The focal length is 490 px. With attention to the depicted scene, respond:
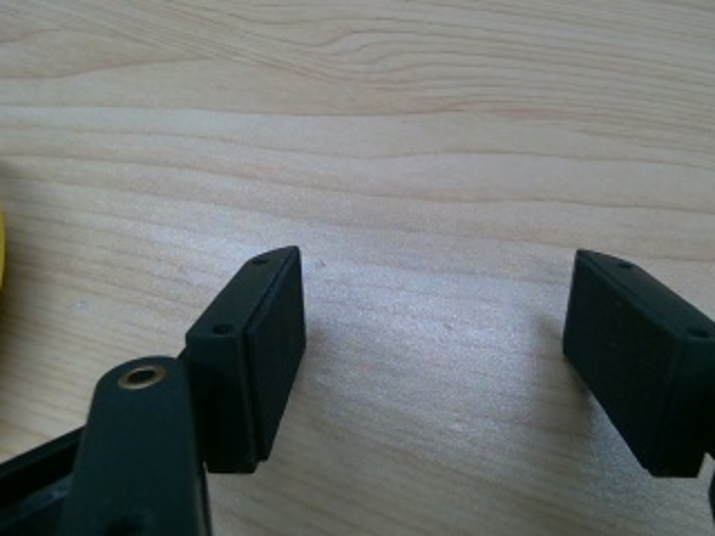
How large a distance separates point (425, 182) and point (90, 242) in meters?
0.086

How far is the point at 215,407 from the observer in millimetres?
69

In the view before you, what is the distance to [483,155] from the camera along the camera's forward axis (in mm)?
132

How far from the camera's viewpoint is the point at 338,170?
5.20 inches

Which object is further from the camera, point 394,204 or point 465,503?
point 394,204

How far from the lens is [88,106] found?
150 millimetres

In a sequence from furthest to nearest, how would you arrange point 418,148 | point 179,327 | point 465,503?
point 418,148
point 179,327
point 465,503

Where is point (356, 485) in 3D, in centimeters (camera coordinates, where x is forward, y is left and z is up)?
(9.4, 0.0, -4.2)

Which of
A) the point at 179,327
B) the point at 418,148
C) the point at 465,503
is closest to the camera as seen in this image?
the point at 465,503

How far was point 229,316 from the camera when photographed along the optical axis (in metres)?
0.071

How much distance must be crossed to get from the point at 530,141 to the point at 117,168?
4.50 inches

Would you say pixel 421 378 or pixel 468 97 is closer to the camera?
pixel 421 378

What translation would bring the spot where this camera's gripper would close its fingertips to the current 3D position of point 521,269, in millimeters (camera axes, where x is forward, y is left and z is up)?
(3, -22, 6)

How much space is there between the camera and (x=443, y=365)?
0.105 meters

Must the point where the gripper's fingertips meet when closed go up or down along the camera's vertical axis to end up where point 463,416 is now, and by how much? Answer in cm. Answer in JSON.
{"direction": "down", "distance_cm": 2.4}

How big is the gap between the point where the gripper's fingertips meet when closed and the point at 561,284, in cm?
3.1

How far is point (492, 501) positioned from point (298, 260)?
5.9 centimetres

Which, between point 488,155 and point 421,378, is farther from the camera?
point 488,155

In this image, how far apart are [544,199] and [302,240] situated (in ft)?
0.208

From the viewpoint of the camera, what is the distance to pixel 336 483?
0.095 metres

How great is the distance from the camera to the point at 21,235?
128mm

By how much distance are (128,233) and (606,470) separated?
0.122m

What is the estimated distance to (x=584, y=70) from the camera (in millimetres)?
147

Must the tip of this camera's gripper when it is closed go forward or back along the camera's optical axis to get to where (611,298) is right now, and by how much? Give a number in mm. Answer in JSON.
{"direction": "back", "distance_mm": 35}

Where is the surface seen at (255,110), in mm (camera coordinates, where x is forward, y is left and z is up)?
(145, 29, 46)

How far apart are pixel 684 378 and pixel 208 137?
0.128 meters

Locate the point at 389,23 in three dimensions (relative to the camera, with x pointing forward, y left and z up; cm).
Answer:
(16.2, -1.1, 8.2)
